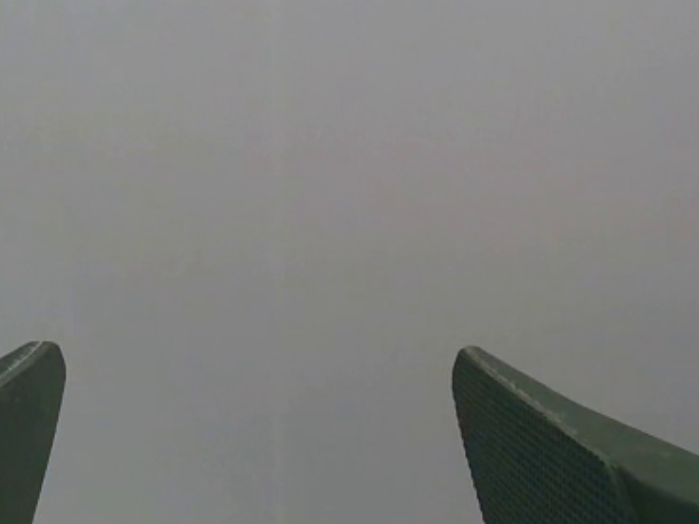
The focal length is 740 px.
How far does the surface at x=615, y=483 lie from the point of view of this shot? Approx. 8 centimetres
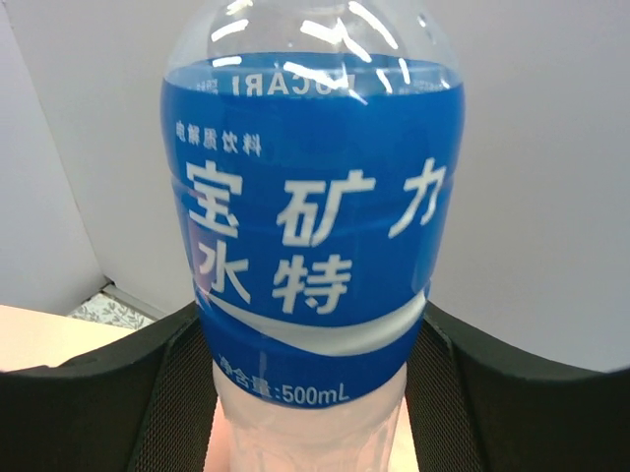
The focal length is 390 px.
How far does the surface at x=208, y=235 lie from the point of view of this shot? Approx. 7 centimetres
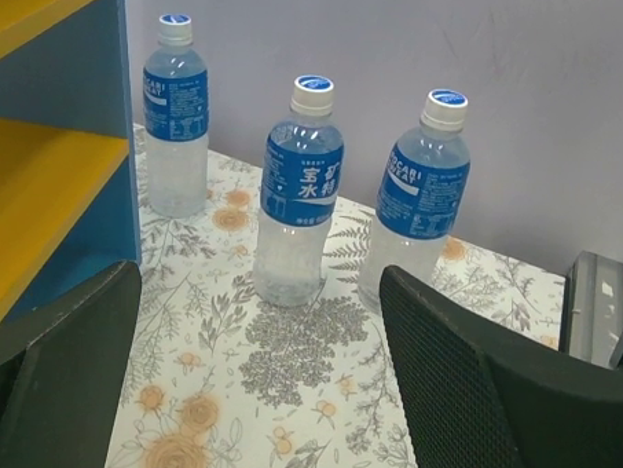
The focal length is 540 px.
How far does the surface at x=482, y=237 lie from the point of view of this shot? Approx. 66 centimetres
